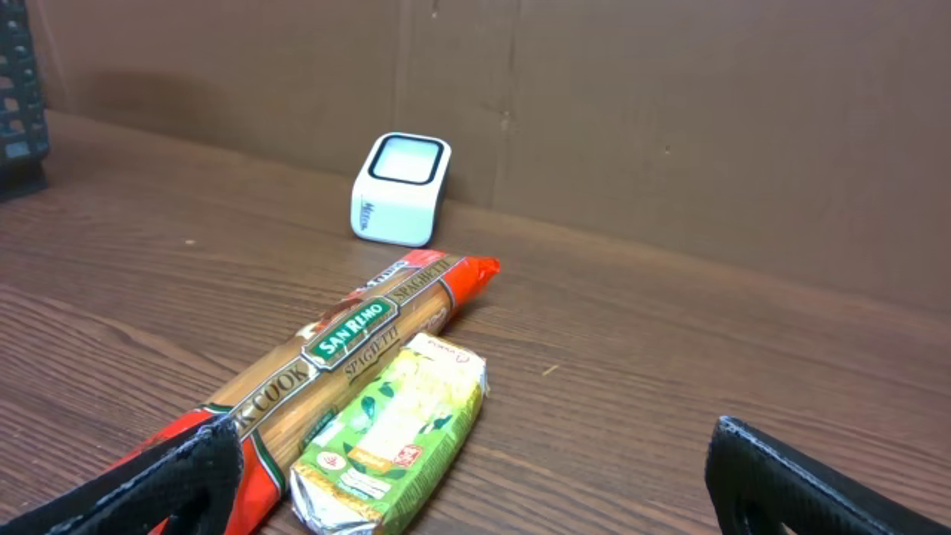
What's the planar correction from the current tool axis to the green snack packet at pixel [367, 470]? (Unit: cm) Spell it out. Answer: Five centimetres left / twelve centimetres down.
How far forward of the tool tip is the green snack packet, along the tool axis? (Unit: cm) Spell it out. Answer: Eleven centimetres.
